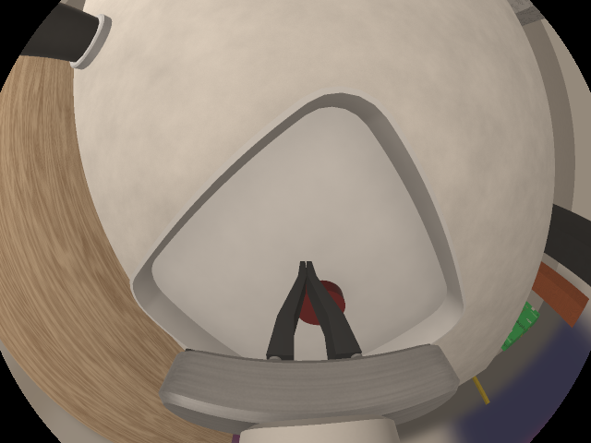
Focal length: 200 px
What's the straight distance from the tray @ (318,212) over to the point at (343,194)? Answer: 2.6 cm
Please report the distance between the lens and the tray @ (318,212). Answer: 17.0 cm
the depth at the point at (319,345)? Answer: 23.0 cm
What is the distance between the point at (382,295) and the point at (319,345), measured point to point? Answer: 10.9 cm
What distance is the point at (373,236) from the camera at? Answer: 17.6 cm
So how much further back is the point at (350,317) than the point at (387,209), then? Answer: 4.3 cm
